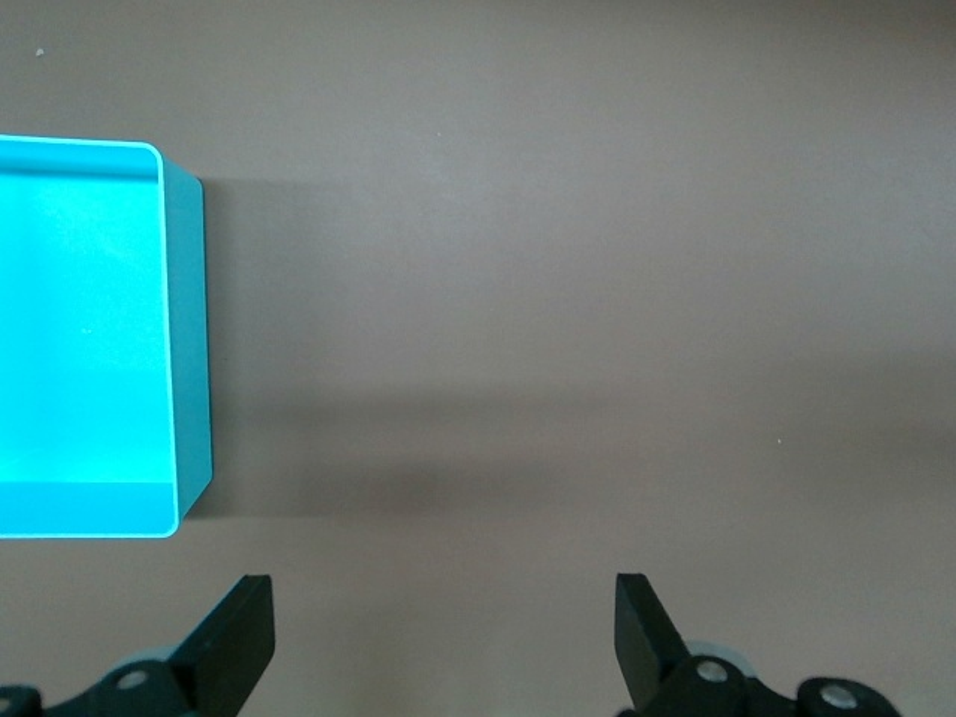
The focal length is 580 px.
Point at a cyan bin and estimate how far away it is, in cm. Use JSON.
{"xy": [105, 365], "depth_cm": 54.7}
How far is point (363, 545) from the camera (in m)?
0.606
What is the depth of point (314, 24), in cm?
51.1
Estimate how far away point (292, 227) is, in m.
0.541
